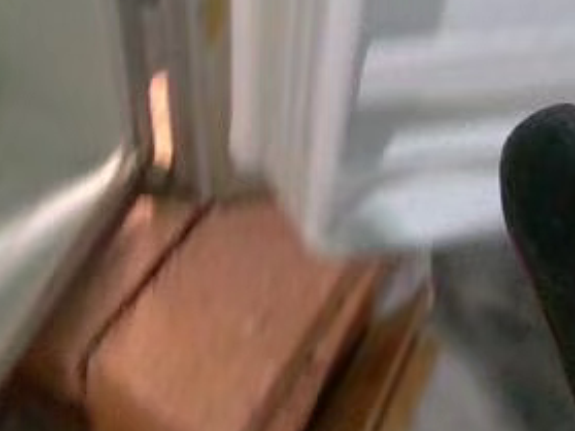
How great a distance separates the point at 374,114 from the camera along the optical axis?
0.305m

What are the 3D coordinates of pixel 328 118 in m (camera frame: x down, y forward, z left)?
(-0.037, 0.310, -0.015)

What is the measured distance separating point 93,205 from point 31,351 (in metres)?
0.098

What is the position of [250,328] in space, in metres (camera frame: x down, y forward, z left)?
(0.061, 0.463, 0.021)

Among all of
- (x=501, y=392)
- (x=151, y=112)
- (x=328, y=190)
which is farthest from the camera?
(x=501, y=392)

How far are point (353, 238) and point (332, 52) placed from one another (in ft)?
0.329

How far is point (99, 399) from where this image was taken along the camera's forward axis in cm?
47.6

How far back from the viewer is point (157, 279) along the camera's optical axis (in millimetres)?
471

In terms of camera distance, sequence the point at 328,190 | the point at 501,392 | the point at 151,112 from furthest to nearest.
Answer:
the point at 501,392 > the point at 151,112 > the point at 328,190

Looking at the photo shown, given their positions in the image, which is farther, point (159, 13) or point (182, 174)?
point (182, 174)

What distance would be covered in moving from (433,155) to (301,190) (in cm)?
5.9

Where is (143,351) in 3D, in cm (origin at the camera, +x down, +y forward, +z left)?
(7.2, 44.9, 7.8)

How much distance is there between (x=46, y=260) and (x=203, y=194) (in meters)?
0.112

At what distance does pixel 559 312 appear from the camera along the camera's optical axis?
9.8cm

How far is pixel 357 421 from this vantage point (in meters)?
0.598

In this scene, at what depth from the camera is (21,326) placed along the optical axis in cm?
39.1

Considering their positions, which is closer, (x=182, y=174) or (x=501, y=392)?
(x=182, y=174)

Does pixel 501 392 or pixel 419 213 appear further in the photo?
pixel 501 392

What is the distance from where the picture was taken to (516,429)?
0.654m

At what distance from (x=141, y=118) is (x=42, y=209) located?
0.071 m

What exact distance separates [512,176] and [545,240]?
12 millimetres

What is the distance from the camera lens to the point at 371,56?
28.9cm

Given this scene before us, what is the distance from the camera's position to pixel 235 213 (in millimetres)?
499
